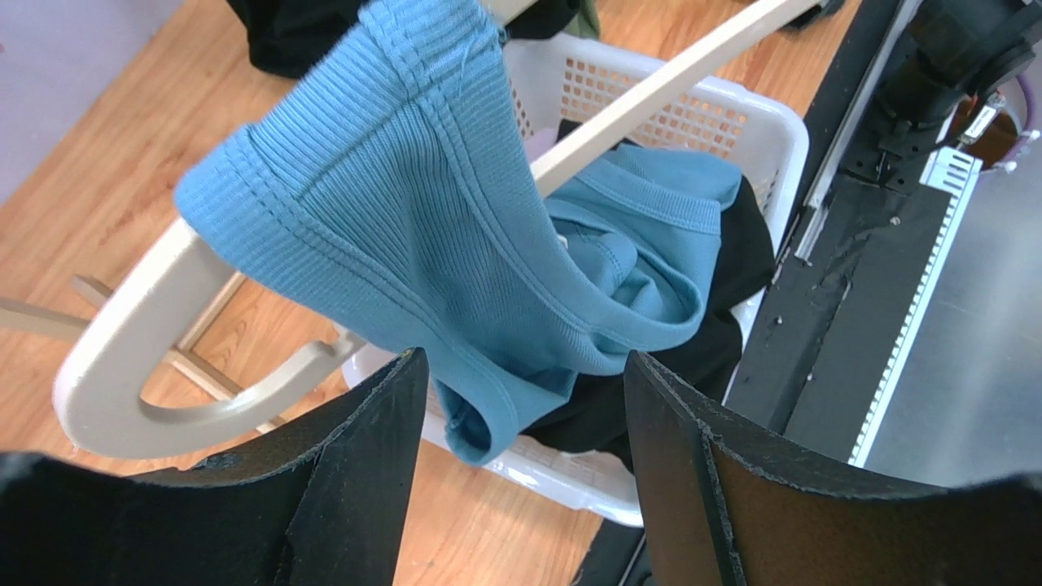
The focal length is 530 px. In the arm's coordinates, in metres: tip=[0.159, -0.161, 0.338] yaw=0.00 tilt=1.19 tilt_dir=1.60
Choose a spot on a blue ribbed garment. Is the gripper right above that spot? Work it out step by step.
Blue ribbed garment: at (363, 200)
Spot straight below the gripper: (554, 426)
Error right in the picture: about -0.031 m
Error up in the picture: about 0.026 m
Picture right, in the arm's axes = (cos(yaw), sin(yaw)) = (cos(0.00), sin(0.00)) = (1.000, 0.000)
Picture up, in the arm's axes = (-sin(yaw), cos(yaw)) = (0.000, 1.000)
Move = error right * picture right + error up * picture up = -0.031 * (1.000, 0.000) + 0.026 * (0.000, 1.000) = (-0.031, 0.026) m
New position = tip + move = (0.159, -0.161) + (-0.031, 0.026) = (0.128, -0.135) m
Length of the move = sqrt((-0.031)^2 + 0.026^2) = 0.040 m
Lined up (within 0.02 m)? 0.040 >= 0.02, so no
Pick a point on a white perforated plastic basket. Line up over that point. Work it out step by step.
White perforated plastic basket: at (573, 72)
Spot straight below the gripper: (554, 426)
Error right in the picture: about 0.019 m
Error up in the picture: about 0.311 m
Picture right, in the arm's axes = (cos(yaw), sin(yaw)) = (cos(0.00), sin(0.00)) = (1.000, 0.000)
Picture up, in the arm's axes = (-sin(yaw), cos(yaw)) = (0.000, 1.000)
Move = error right * picture right + error up * picture up = 0.019 * (1.000, 0.000) + 0.311 * (0.000, 1.000) = (0.019, 0.311) m
New position = tip + move = (0.159, -0.161) + (0.019, 0.311) = (0.178, 0.150) m
Length of the move = sqrt(0.019^2 + 0.311^2) = 0.312 m
Lined up before the move (within 0.02 m)? 0.312 >= 0.02, so no
